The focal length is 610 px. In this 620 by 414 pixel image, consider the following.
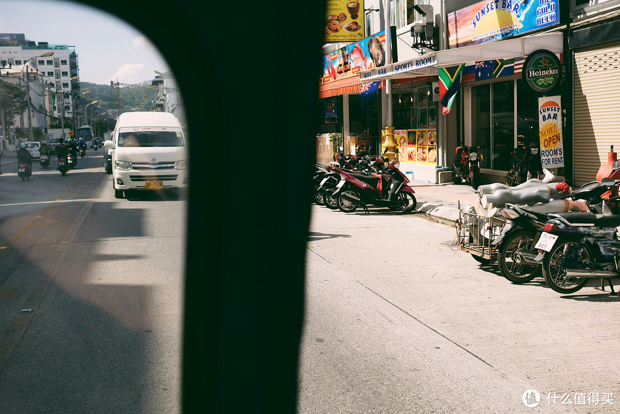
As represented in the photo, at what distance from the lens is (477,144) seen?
56.0 feet

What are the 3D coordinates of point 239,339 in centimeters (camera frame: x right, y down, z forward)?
(-26, 50, 228)

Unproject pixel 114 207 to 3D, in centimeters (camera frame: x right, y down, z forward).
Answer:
(-469, 1, 1454)

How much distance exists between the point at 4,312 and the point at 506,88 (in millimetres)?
12887

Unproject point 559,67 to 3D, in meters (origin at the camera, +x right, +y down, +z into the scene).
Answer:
(4.90, -2.74, 11.90)

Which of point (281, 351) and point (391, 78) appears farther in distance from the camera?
point (391, 78)

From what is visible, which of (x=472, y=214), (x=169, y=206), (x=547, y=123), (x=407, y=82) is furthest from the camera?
(x=407, y=82)

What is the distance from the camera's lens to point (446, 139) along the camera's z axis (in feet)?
58.8

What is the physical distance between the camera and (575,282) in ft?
21.9

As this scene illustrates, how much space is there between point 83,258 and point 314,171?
7.32 metres

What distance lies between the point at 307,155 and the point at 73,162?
1214 inches

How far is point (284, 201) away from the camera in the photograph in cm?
205

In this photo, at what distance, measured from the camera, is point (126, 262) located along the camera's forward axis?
27.3 ft

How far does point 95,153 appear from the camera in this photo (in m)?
60.9

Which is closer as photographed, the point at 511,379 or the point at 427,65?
the point at 511,379

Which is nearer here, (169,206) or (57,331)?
(57,331)

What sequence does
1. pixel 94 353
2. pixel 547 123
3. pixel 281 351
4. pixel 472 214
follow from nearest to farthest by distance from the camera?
1. pixel 281 351
2. pixel 94 353
3. pixel 472 214
4. pixel 547 123

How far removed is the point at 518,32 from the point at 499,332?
10.5 meters

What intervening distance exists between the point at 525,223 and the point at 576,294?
98 centimetres

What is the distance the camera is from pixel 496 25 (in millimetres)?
14719

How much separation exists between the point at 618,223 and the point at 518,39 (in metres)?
6.81

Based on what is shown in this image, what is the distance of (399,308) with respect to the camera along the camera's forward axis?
6.09 meters

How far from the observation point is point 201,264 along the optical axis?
7.84 feet
